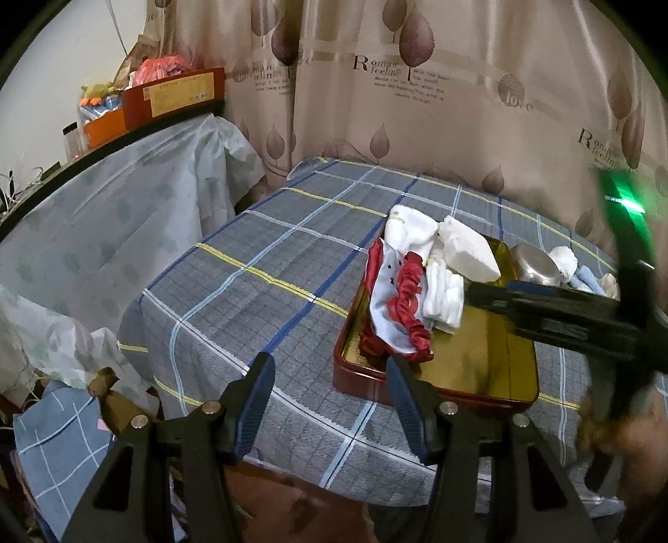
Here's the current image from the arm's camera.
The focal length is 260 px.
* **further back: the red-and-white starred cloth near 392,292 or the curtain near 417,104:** the curtain
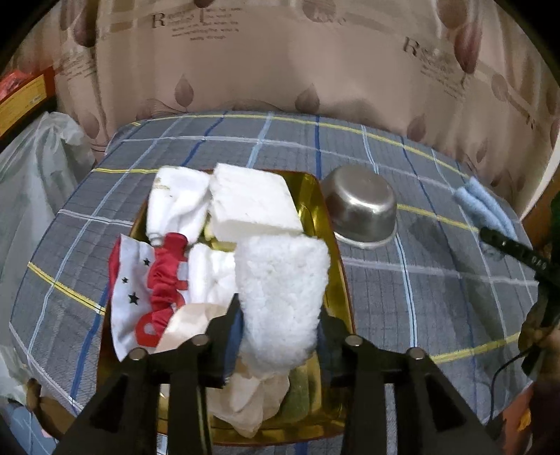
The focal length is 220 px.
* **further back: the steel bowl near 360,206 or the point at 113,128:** the point at 113,128
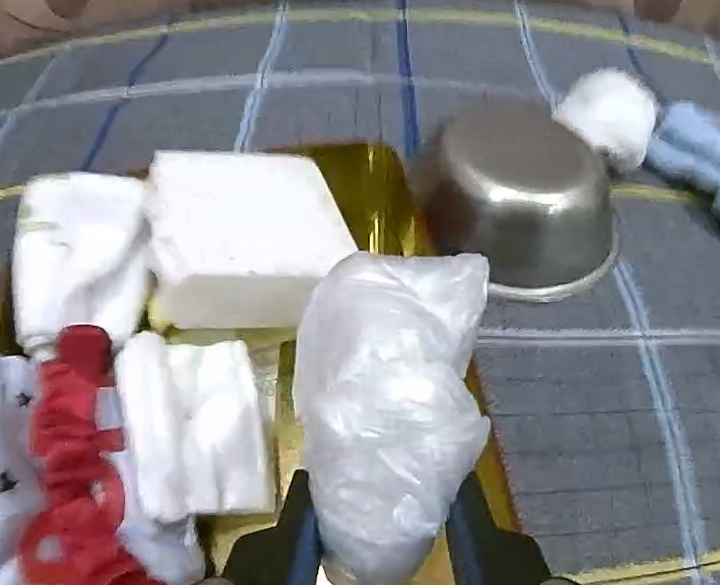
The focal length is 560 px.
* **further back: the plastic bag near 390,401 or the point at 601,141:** the point at 601,141
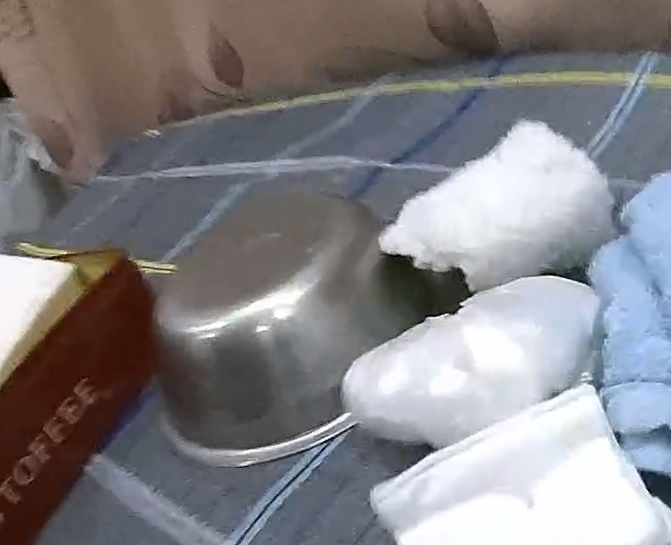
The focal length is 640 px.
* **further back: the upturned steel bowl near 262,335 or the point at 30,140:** the point at 30,140
